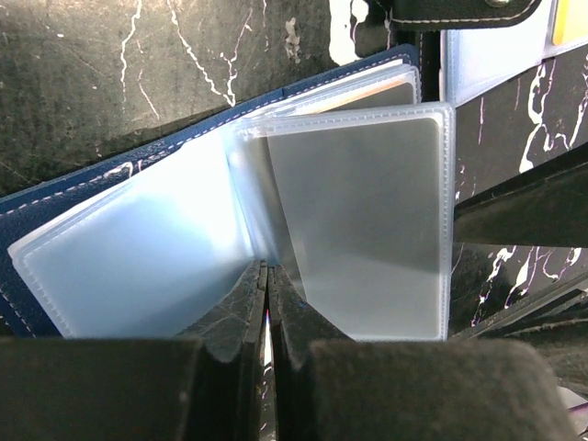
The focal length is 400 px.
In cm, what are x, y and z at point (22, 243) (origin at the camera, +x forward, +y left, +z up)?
(9.2, 6.6, -0.6)

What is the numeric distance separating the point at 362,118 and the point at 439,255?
50mm

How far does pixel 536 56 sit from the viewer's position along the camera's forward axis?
0.186 meters

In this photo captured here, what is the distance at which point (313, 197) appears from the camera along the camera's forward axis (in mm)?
129

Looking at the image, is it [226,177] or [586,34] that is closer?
[226,177]

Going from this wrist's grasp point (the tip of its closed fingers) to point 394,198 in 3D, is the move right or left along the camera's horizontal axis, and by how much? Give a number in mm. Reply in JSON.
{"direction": "right", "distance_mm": 41}

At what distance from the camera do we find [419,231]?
0.411ft

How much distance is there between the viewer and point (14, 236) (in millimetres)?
94

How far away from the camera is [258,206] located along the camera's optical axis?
5.18 inches

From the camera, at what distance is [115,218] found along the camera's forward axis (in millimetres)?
103

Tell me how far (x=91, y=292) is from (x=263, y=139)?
0.215 ft

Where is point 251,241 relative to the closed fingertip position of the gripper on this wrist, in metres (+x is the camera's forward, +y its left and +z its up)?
(-0.012, 0.004, 0.012)

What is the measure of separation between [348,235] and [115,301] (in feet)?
0.244

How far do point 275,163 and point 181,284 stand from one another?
0.156 ft

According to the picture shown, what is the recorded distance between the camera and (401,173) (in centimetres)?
11.8

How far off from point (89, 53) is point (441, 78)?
12.8cm

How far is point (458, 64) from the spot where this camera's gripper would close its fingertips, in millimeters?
111

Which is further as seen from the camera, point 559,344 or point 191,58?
point 191,58

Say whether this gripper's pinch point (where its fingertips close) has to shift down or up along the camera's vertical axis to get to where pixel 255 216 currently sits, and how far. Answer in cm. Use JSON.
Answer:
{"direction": "up", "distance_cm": 2.0}

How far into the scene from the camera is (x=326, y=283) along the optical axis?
0.144 meters

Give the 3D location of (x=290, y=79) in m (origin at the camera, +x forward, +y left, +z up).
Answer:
(0.132, 0.001, 0.047)

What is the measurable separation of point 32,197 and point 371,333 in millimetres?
121

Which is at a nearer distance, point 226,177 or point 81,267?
point 81,267

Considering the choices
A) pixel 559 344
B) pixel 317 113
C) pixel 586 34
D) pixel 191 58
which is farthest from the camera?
pixel 586 34

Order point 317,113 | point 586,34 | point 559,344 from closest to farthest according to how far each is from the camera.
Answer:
point 559,344, point 317,113, point 586,34

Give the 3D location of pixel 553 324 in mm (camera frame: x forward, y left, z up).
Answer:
(92, -59, -24)

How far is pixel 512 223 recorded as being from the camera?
12.0cm
